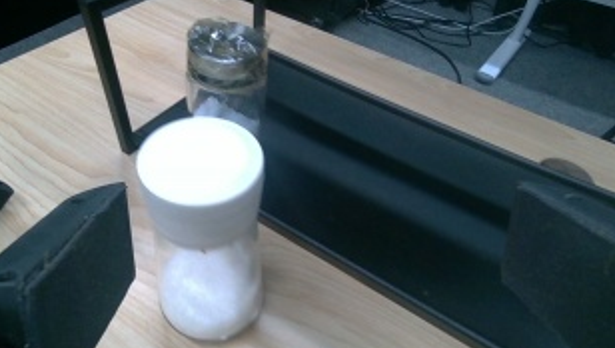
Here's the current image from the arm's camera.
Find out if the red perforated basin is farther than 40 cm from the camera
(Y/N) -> I can't spot any red perforated basin.
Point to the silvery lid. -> 224,41
